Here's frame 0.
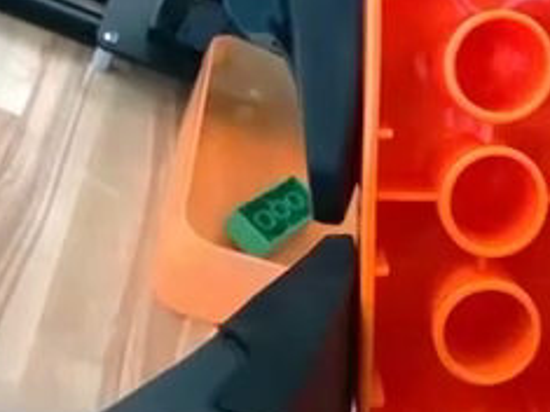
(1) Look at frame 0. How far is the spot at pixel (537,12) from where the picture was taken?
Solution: About 0.091 m
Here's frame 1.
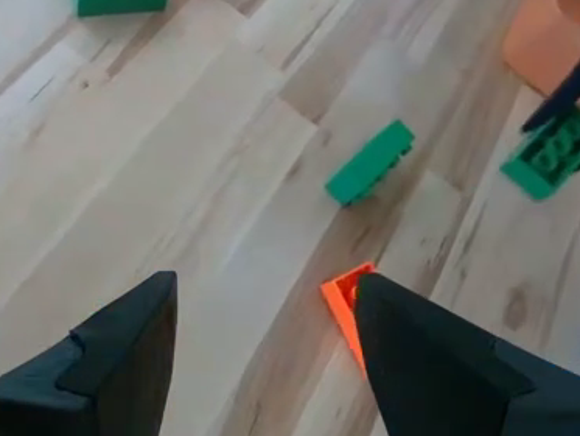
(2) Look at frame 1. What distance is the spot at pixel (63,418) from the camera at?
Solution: About 0.046 m
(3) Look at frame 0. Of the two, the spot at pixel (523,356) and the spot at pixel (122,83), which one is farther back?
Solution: The spot at pixel (122,83)
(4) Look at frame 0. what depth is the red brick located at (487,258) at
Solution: About 0.095 m
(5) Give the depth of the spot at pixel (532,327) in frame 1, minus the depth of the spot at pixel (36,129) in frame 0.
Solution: -0.090 m
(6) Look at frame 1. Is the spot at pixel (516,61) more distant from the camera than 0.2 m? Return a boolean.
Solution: True
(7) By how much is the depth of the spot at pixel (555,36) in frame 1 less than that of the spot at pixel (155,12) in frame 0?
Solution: 0.137 m
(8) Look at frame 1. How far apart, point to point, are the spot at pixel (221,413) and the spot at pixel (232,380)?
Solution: About 0.020 m
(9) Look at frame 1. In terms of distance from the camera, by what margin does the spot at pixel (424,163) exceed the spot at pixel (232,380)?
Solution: About 0.106 m
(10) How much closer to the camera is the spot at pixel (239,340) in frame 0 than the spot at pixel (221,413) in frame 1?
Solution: 0.221 m
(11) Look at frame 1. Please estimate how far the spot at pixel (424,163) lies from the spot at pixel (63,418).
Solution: About 0.389 m
